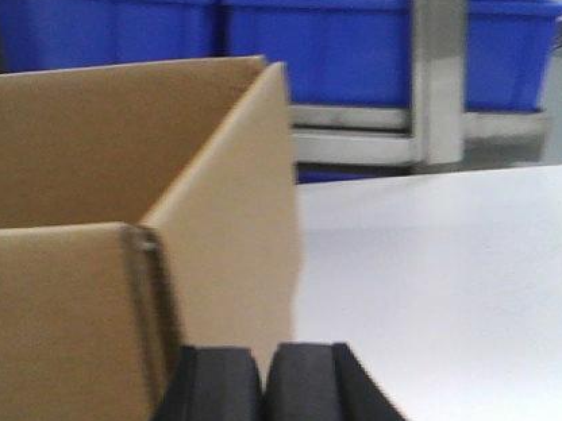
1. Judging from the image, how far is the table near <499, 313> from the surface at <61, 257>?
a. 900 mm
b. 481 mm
b
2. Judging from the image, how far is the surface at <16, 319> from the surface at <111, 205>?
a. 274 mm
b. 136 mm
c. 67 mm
a
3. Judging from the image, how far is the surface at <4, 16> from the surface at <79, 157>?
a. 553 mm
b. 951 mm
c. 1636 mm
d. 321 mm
a
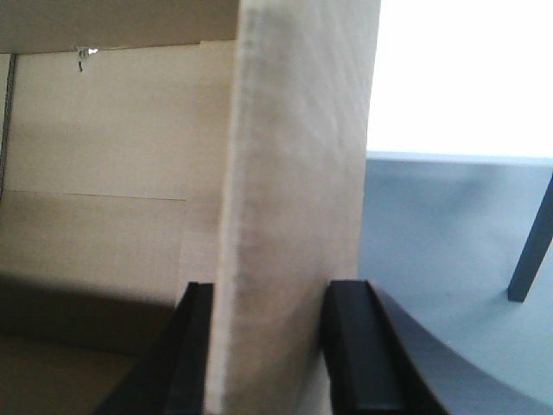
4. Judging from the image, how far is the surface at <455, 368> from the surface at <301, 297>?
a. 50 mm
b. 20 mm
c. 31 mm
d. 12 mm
c
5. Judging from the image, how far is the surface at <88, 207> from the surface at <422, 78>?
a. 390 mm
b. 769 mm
a
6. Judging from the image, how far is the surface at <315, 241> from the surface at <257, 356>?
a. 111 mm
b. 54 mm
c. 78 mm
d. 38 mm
d
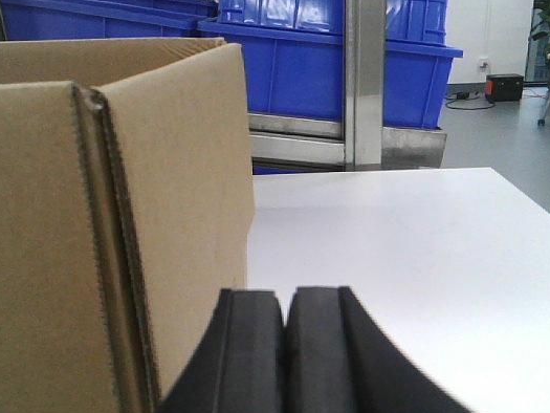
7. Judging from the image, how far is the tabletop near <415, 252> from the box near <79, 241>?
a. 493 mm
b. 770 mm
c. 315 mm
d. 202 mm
a
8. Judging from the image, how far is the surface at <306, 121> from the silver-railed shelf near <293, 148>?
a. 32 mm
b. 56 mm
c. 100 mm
b
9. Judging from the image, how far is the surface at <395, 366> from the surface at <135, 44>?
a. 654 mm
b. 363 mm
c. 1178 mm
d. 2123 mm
b
